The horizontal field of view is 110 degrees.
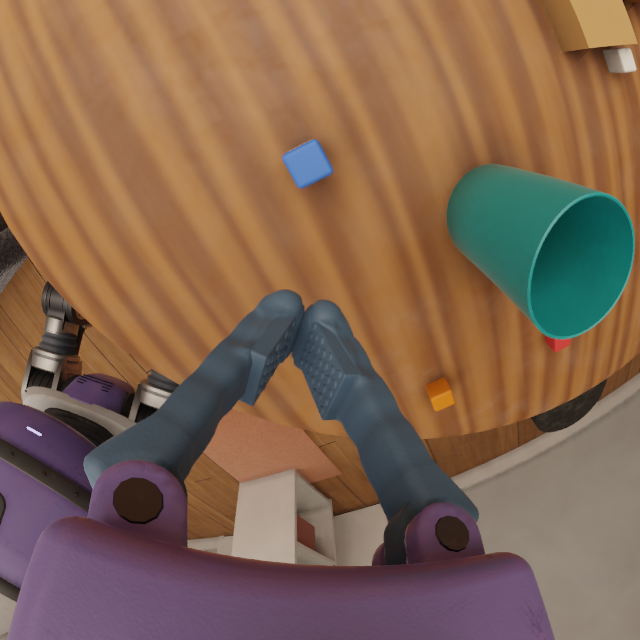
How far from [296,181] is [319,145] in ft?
0.084

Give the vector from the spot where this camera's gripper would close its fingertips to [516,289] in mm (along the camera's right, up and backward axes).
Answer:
(116, 18, -23)

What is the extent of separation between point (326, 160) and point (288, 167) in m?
0.023

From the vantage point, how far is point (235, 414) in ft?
4.513

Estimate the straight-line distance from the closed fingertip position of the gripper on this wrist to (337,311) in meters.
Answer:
0.021

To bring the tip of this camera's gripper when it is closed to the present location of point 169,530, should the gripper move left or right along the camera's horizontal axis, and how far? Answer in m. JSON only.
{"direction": "left", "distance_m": 0.016}

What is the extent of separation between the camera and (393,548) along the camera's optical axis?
2.52 inches

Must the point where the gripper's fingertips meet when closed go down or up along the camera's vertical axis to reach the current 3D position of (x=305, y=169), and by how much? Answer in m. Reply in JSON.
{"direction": "up", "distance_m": 0.089}

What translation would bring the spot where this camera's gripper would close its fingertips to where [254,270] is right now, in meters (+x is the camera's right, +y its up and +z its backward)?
(-0.044, 0.041, -0.127)

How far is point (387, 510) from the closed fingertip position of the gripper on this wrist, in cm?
8.1

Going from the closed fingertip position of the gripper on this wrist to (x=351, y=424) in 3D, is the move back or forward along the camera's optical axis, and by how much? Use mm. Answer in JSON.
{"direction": "back", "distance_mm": 35}

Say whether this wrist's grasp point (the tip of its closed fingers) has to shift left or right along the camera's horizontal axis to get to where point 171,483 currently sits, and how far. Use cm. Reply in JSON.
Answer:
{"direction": "left", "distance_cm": 1.8}

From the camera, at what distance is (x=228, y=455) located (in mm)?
1535

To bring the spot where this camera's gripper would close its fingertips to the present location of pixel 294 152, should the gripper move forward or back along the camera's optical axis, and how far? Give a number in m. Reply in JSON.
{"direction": "forward", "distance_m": 0.039}

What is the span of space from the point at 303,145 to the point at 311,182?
0.023m

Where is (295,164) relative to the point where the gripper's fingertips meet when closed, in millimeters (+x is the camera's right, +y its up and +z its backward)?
(-5, 92, -42)

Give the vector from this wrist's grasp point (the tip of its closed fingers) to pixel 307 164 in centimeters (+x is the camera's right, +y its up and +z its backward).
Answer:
(0.2, 9.2, -4.3)

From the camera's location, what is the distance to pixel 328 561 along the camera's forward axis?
140.6 cm

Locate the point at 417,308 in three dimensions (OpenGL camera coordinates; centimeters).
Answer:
(8.7, 1.0, -28.8)

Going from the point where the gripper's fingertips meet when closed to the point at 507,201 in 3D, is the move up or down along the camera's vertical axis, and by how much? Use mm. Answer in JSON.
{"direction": "up", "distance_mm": 70}
